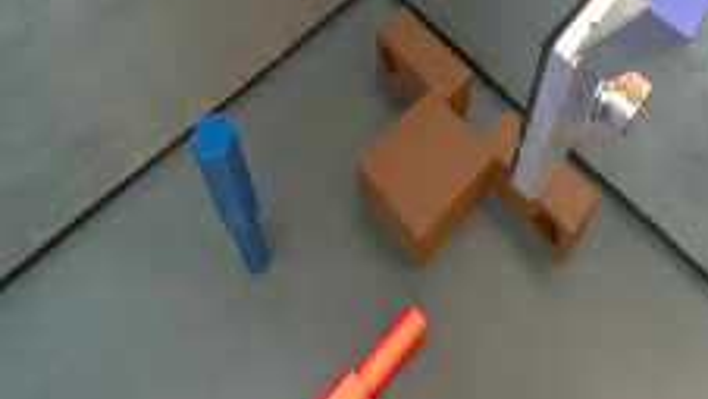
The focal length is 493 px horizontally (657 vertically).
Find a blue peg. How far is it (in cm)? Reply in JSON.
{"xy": [233, 190], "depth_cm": 25.0}
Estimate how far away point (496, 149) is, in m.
0.322
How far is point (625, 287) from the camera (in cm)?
31.1
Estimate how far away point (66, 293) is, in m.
0.307
